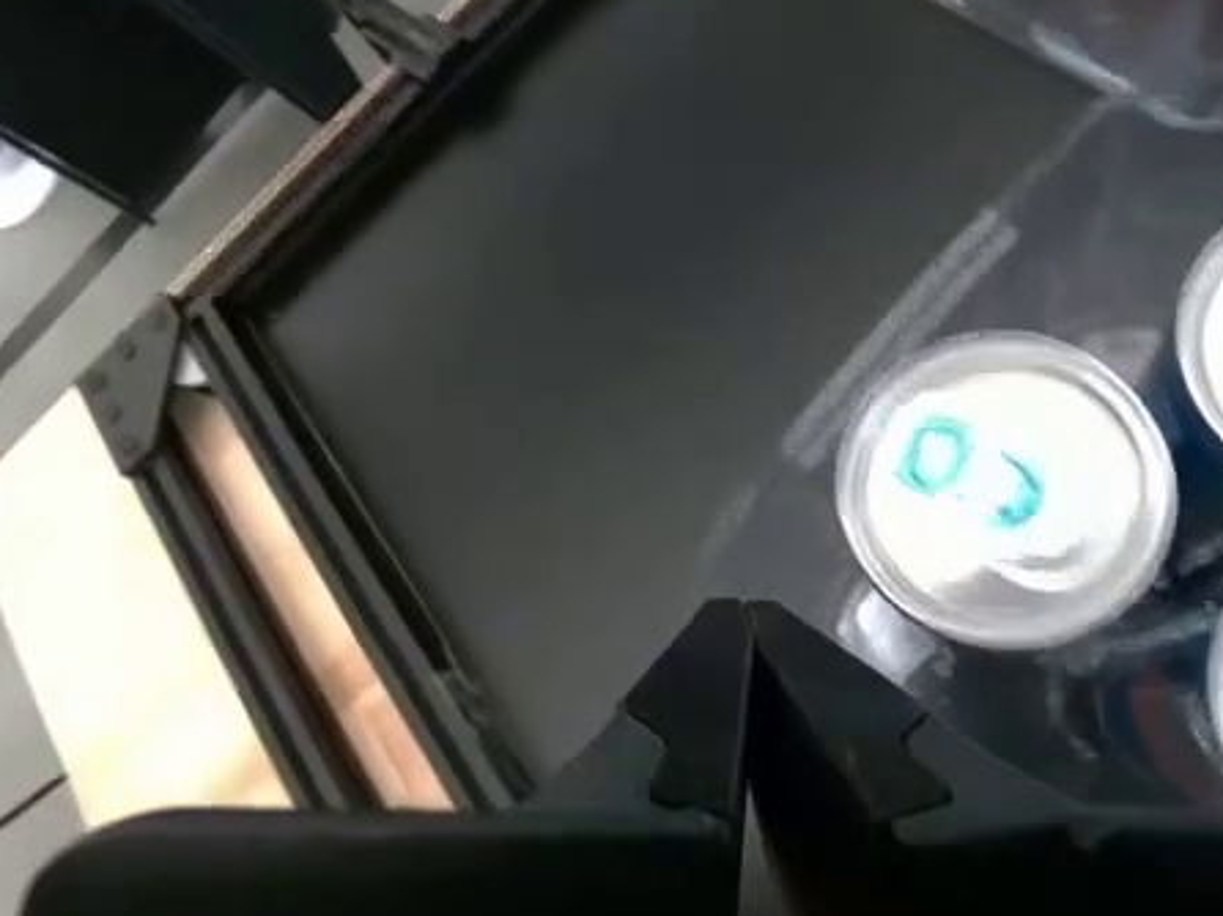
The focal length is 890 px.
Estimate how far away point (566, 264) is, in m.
0.356
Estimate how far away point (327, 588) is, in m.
0.338
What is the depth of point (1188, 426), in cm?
14.4
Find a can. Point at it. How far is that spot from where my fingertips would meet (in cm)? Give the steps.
Where the fingertips would meet: at (740, 645), depth ~ 11.0 cm
Can: at (1007, 470), depth ~ 14.9 cm
Forward = object depth - fingertip depth = 14.9 - 11.0 = 3.9 cm
Right of the fingertips ~ 4.9 cm
Down from the fingertips ~ -2.2 cm
Distance = sqrt(forward**2 + right**2 + down**2) = sqrt(3.9**2 + 4.9**2 + (-2.2)**2) = 6.6 cm
